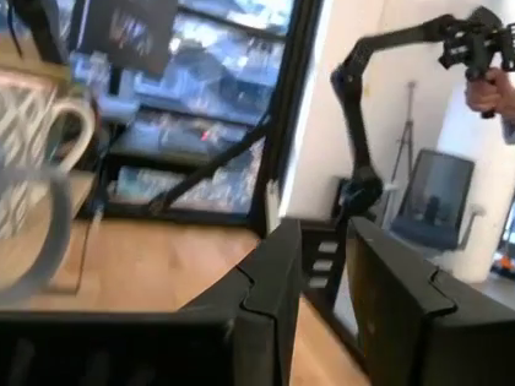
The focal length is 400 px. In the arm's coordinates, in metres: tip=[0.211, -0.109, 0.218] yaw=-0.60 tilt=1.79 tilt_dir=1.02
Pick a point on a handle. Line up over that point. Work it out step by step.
Handle: pixel (66, 105)
Where the gripper would land: below the picture
Error right in the picture: about -0.180 m
Error up in the picture: about 0.185 m
Picture right, in the arm's axes = (cos(yaw), sin(yaw)) = (cos(-0.60), sin(-0.60)) = (0.825, -0.565)
Picture up, in the arm's axes = (-sin(yaw), cos(yaw)) = (0.565, 0.825)
Move = error right * picture right + error up * picture up = -0.180 * (0.825, -0.565) + 0.185 * (0.565, 0.825) = (-0.044, 0.254) m
Target = tip + move = (0.211, -0.109) + (-0.044, 0.254) = (0.167, 0.145) m
Length of the move = sqrt((-0.044)^2 + 0.254^2) = 0.258 m
Lined up already (within 0.02 m)? 0.258 >= 0.02, so no
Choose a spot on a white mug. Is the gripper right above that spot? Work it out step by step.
White mug: pixel (6, 105)
Where the gripper would land: below the picture
Error right in the picture: about -0.184 m
Error up in the picture: about 0.130 m
Picture right, in the arm's axes = (cos(yaw), sin(yaw)) = (cos(-0.60), sin(-0.60)) = (0.825, -0.565)
Picture up, in the arm's axes = (-sin(yaw), cos(yaw)) = (0.565, 0.825)
Move = error right * picture right + error up * picture up = -0.184 * (0.825, -0.565) + 0.130 * (0.565, 0.825) = (-0.078, 0.211) m
Target = tip + move = (0.211, -0.109) + (-0.078, 0.211) = (0.133, 0.102) m
Length of the move = sqrt((-0.078)^2 + 0.211^2) = 0.225 m
Lined up (within 0.02 m)? 0.225 >= 0.02, so no
